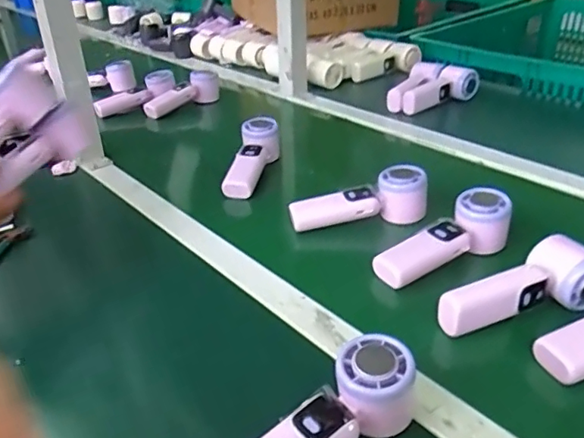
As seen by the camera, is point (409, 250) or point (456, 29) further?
point (456, 29)

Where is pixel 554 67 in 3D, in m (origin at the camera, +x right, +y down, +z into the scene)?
(0.495, -0.286, 1.065)

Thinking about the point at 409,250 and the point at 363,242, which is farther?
the point at 363,242

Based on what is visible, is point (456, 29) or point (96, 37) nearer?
point (456, 29)

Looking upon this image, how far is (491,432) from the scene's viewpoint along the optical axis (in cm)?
41.4

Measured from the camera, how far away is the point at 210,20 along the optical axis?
1.646 m

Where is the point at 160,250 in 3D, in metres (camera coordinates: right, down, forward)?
(-0.179, 0.043, 0.737)

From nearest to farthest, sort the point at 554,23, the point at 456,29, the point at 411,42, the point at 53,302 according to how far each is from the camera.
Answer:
1. the point at 53,302
2. the point at 411,42
3. the point at 456,29
4. the point at 554,23

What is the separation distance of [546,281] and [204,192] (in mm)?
1407

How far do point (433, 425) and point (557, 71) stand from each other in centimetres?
87.6

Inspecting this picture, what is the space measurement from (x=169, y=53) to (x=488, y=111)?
85.6cm

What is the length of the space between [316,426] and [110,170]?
59.6 cm

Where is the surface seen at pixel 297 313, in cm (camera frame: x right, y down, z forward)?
(0.5, 9.1, 53.0)

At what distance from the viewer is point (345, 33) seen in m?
1.325

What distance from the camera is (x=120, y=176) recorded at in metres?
0.829

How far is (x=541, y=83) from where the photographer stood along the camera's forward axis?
109.0 cm

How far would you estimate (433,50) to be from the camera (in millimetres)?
1252

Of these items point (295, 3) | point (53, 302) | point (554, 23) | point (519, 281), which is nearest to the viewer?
point (519, 281)

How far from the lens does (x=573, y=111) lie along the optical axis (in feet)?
3.517

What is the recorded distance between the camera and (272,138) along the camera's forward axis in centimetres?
82.3

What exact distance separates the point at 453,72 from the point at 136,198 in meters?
0.632

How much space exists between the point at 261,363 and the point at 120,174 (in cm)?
36.0

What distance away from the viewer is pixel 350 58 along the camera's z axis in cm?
121.5
